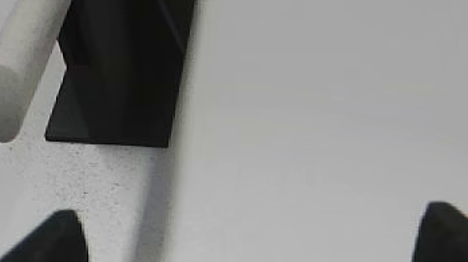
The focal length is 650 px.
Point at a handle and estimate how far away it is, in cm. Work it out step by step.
Pixel: (36, 20)
Opposite edges: (10, 14), (58, 33)
Size in the image = sqrt((58 - 10)^2 + (33 - 14)^2) = 52 px
Physical size: about 2.1 cm
Distance = focal length * physical size / size in the image = 650 * 2.1 / 52 = 26.2 cm
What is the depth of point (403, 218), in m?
0.39
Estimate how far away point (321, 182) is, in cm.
39.9
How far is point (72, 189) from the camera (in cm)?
39.6
